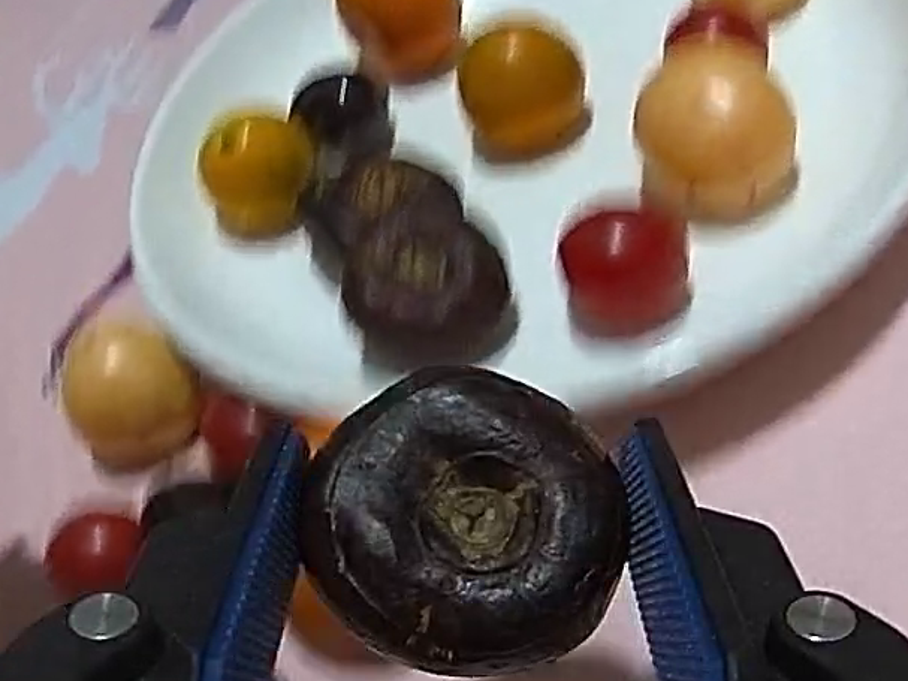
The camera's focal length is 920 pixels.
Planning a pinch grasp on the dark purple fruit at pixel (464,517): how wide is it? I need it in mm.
about 40 mm
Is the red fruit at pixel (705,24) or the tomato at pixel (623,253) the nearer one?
the tomato
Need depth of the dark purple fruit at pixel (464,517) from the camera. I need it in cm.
about 10.9 cm
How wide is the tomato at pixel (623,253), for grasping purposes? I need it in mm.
about 29 mm
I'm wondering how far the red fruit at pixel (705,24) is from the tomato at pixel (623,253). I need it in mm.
about 87 mm
